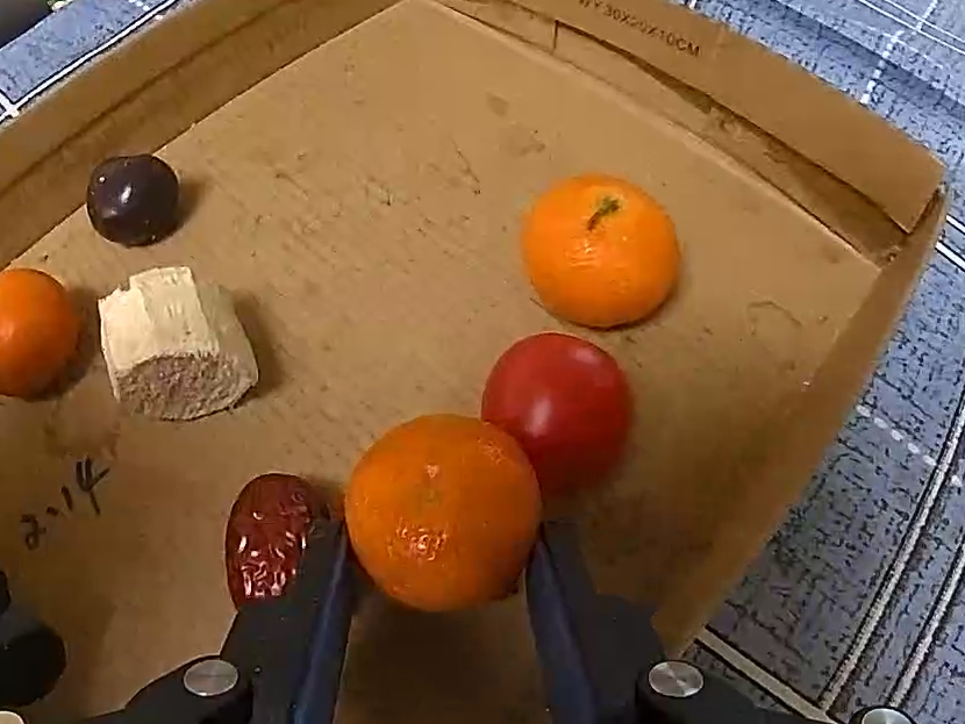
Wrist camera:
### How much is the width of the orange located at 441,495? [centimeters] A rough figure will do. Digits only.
3

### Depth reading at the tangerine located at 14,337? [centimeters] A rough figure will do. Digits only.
15

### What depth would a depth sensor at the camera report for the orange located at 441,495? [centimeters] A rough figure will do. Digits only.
11

